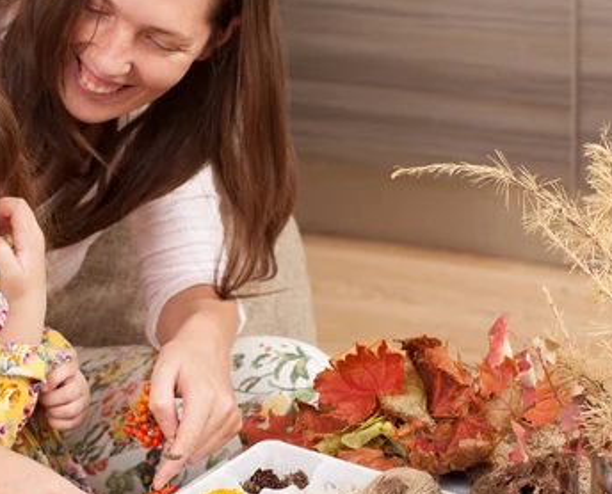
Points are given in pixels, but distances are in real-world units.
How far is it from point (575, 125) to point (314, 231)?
776 mm

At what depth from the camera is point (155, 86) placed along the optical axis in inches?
64.5

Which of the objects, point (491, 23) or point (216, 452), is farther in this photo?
point (491, 23)

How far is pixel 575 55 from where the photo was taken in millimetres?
3261

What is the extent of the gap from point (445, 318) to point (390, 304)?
14 centimetres

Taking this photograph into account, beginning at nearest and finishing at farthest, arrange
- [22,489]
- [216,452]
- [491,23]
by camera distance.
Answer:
[22,489] < [216,452] < [491,23]

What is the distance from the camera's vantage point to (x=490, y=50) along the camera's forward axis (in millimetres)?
3351

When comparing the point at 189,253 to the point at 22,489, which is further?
the point at 189,253

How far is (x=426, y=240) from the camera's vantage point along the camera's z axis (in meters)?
3.65

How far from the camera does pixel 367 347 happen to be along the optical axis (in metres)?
1.52

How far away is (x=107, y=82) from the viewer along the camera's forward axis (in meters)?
1.63

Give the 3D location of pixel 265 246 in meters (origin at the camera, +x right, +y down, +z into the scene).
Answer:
(-0.05, 0.00, 1.80)

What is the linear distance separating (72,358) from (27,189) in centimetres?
18

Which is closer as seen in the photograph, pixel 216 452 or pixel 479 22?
pixel 216 452

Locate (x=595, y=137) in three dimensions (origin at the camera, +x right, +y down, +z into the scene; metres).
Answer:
(0.61, -0.23, 3.27)

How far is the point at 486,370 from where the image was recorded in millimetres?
1477

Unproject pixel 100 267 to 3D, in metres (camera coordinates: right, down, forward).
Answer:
(-0.30, 0.03, 2.21)

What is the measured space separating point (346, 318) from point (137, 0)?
5.81 feet

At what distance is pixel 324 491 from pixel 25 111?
1.93ft

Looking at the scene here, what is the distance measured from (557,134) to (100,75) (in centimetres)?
188

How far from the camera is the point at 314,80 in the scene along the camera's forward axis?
3.60m

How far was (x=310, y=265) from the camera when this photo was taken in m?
3.59

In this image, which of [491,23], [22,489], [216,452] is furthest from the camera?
[491,23]
